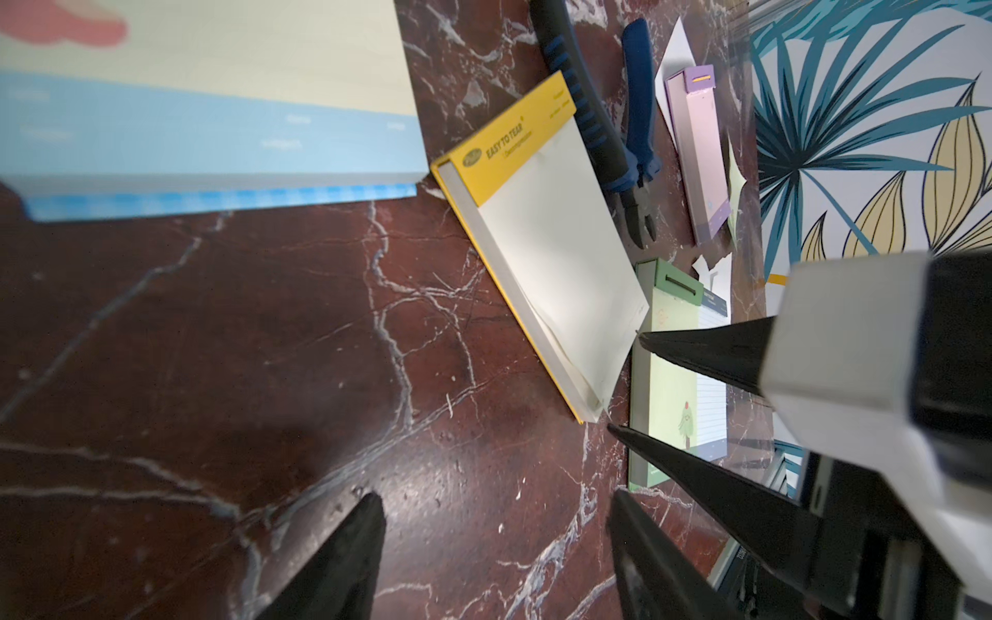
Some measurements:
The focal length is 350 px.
wrist-cam TCP alignment to the yellow header @ (491,156): left 0.1 cm, then up 7.6 cm
the yellow header @ (491,156) camera distance: 13.8 cm
